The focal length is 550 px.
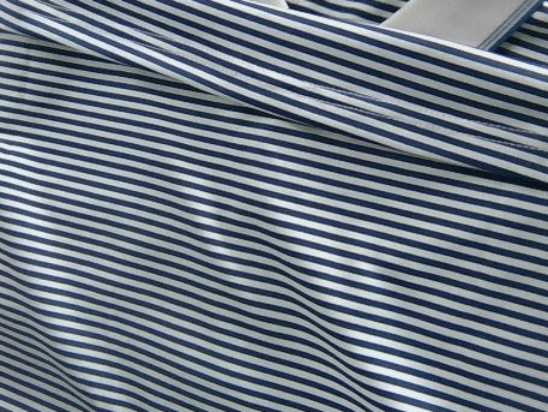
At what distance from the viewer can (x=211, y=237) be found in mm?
293

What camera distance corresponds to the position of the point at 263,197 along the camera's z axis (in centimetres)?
28.2

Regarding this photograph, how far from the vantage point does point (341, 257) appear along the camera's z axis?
27.2cm

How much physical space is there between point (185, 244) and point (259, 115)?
80mm

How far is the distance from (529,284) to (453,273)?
33 millimetres

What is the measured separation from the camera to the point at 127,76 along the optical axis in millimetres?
310

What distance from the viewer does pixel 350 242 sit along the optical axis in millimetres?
271

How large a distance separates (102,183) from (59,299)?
0.240 feet

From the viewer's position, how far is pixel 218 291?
296mm

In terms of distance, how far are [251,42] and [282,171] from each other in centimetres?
6.8

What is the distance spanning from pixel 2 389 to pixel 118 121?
7.18 inches

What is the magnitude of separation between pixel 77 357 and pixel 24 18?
0.653 ft

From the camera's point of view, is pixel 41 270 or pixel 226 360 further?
pixel 41 270

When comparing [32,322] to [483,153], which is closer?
[483,153]

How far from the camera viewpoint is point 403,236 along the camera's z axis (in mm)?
263

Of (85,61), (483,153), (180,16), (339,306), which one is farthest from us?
(85,61)

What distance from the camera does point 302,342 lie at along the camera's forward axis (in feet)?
0.93

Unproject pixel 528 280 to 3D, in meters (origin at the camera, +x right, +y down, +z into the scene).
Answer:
(0.114, 0.033, 0.246)

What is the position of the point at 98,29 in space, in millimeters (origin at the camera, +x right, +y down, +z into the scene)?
(-98, -99, 311)

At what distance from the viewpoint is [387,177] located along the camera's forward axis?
26.4cm

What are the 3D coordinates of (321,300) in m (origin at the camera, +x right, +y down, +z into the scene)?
(0.024, 0.047, 0.274)

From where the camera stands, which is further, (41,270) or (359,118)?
(41,270)

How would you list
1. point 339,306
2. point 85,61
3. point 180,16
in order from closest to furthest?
point 339,306 < point 180,16 < point 85,61
